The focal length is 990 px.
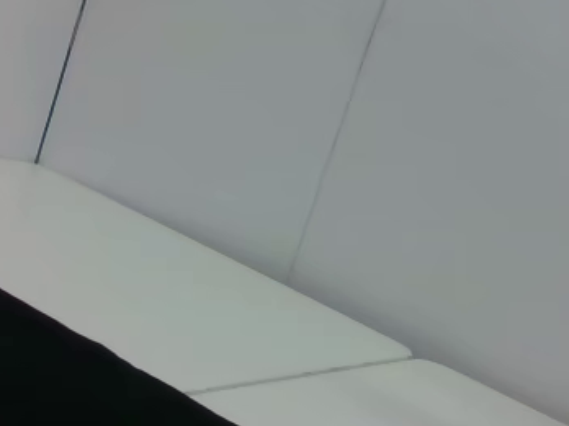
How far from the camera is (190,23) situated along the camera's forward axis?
3.653 ft

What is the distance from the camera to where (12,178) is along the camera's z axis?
1.079 metres

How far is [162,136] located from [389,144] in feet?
0.904

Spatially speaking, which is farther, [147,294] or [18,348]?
[147,294]

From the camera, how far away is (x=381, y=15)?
1.008 meters

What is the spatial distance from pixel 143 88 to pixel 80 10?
0.427ft

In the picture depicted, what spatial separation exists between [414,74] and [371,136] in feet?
0.244

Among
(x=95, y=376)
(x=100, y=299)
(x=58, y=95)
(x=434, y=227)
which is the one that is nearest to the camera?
(x=95, y=376)

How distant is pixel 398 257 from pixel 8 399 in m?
0.534

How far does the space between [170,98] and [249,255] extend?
204 millimetres

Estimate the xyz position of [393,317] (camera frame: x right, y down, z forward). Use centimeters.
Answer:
(10.8, 10.4, 99.7)

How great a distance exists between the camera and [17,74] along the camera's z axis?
44.99 inches

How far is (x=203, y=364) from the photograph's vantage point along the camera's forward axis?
2.343ft

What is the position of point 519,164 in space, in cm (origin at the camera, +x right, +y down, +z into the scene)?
(21.7, -4.6, 94.0)

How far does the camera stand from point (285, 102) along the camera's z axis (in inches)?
41.65

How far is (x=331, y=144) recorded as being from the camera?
1033mm

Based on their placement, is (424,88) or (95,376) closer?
(95,376)

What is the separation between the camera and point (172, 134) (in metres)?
1.123

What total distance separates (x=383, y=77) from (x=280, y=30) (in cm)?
13.1

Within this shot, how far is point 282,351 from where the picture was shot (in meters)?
0.813

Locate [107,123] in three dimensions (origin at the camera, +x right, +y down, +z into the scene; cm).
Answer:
(-20.9, -10.6, 116.4)

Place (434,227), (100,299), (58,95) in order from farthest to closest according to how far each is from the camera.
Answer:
(58,95), (434,227), (100,299)

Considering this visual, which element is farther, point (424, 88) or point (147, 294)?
point (424, 88)
